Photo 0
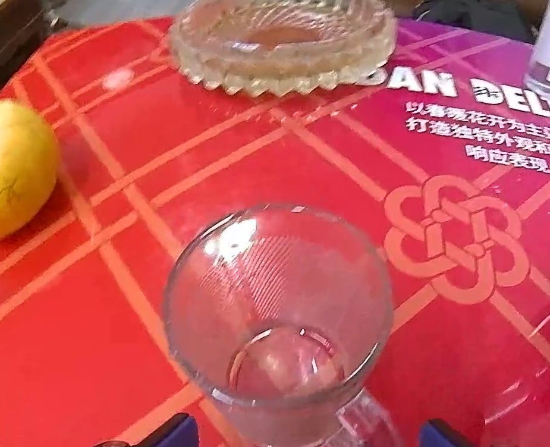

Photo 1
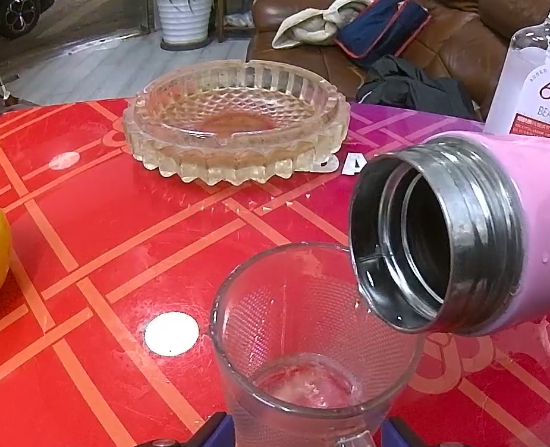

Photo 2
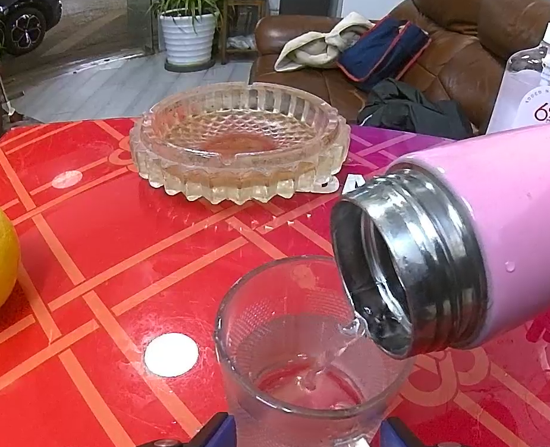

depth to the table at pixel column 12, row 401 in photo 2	0.209 metres
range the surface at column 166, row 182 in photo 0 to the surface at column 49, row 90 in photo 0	0.219 metres
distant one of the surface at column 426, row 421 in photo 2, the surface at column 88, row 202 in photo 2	the surface at column 88, row 202 in photo 2
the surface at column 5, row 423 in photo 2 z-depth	0.197 metres
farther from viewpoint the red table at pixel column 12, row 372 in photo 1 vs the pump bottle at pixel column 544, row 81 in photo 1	the pump bottle
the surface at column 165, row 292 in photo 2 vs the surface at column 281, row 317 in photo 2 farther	the surface at column 165, row 292 in photo 2
